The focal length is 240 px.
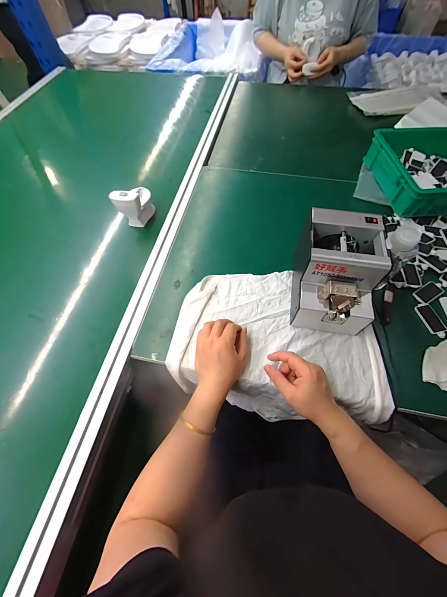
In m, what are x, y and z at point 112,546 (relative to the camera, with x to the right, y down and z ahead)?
(-0.132, 0.295, 0.290)

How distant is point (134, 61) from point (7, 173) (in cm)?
143.3

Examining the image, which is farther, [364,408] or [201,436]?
[364,408]

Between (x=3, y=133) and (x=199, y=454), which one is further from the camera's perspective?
(x=3, y=133)

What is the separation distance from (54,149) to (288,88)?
5.183 feet

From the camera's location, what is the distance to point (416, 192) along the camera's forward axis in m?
0.537

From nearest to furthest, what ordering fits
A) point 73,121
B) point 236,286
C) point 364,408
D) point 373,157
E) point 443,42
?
point 364,408, point 236,286, point 373,157, point 443,42, point 73,121

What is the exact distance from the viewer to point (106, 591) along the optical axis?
0.206m

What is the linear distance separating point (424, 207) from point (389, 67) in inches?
43.78

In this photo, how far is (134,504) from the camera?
0.325 meters

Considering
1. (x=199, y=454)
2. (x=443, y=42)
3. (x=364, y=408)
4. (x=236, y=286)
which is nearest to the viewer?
(x=199, y=454)

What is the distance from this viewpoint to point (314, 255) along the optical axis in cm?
39.2

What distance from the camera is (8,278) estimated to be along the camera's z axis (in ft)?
4.345

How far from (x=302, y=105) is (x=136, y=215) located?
877 millimetres

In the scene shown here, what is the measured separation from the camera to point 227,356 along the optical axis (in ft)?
1.328

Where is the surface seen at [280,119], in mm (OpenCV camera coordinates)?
(245, -767, 1047)

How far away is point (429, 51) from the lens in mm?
1159

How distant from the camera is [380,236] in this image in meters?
0.413

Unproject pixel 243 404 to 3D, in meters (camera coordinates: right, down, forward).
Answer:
(0.045, 0.238, 0.549)

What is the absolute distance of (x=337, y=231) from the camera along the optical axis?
1.436 ft

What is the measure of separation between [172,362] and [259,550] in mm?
282

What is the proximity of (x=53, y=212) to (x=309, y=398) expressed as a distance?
5.461 ft

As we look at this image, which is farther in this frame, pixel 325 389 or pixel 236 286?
pixel 236 286
